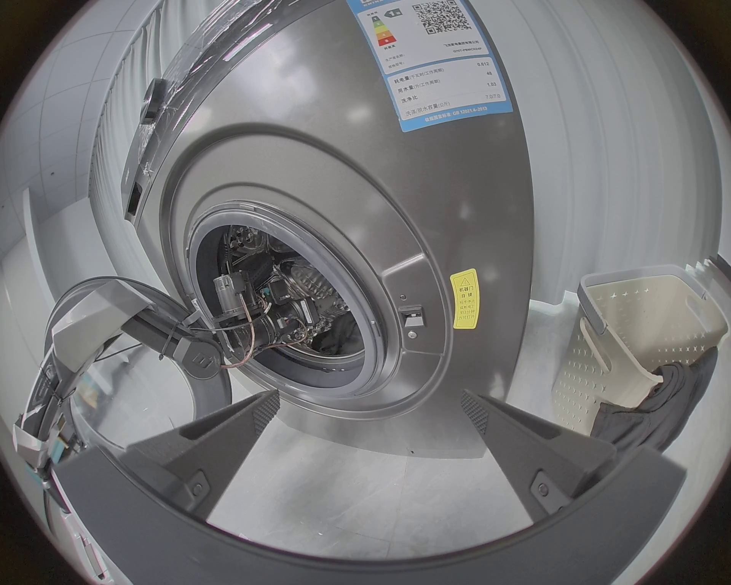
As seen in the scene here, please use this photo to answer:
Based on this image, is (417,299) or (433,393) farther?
(433,393)

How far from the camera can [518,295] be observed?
0.127 metres

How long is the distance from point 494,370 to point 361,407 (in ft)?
0.729

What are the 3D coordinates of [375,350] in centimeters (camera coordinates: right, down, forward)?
(1.0, 6.4, 20.9)

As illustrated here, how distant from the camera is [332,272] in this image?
16.9 centimetres

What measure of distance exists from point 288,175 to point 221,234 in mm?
193

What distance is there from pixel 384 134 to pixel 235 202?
0.495 ft

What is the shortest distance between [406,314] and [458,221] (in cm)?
9.0

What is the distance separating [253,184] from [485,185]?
7.11 inches

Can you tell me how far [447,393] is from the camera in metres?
0.215

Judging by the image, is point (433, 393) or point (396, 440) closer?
point (433, 393)

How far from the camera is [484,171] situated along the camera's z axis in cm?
9.4

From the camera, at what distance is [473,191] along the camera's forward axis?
103mm

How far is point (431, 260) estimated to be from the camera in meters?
0.137

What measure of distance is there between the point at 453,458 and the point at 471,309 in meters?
0.472

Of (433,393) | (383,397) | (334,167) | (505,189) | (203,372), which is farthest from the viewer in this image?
(203,372)

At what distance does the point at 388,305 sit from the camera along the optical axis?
0.176 m

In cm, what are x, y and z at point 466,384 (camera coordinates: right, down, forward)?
(11.4, 10.7, 19.7)

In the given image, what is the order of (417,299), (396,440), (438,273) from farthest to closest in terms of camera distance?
(396,440) → (417,299) → (438,273)

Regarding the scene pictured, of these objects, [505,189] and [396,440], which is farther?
[396,440]

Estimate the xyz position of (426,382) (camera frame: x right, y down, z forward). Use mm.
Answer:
(72, 108, 216)

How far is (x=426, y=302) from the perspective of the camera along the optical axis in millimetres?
160

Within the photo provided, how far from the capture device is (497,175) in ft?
0.303
